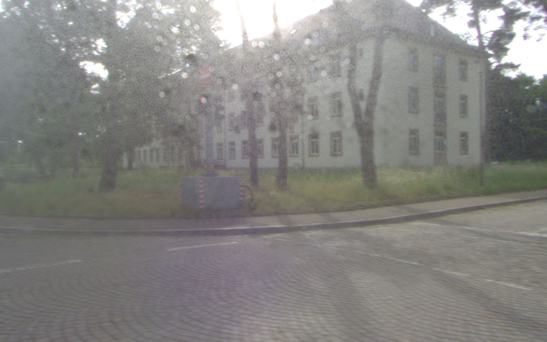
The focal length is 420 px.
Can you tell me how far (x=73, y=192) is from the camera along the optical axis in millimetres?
16692

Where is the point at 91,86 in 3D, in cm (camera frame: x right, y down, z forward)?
(-624, -277, 1388)

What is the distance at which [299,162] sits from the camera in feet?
143

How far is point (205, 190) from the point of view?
38.5ft

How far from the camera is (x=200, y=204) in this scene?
11.7m

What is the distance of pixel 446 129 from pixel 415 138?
478 cm

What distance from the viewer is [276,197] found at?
14792 mm

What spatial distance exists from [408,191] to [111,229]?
1090 centimetres

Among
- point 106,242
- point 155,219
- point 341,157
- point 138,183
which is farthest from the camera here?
point 341,157

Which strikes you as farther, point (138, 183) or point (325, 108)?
point (325, 108)

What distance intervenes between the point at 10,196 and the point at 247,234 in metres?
10.3

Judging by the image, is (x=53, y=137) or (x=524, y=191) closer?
(x=524, y=191)

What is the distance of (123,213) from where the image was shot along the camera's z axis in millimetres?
11557

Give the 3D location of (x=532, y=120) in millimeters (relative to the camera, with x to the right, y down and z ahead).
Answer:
(46539, -8771, 79891)

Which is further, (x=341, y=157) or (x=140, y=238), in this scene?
(x=341, y=157)

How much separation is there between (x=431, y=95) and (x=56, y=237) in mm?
36872

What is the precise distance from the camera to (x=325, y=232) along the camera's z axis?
9.92 metres

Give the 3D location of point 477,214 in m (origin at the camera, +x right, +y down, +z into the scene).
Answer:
(5.97, 1.24, 12.91)

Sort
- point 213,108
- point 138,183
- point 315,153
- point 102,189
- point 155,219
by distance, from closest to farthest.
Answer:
point 155,219, point 213,108, point 102,189, point 138,183, point 315,153

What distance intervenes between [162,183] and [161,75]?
5.28m

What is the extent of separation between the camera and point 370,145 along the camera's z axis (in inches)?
647

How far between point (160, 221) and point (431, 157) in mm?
33575

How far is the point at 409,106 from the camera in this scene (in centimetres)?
3748
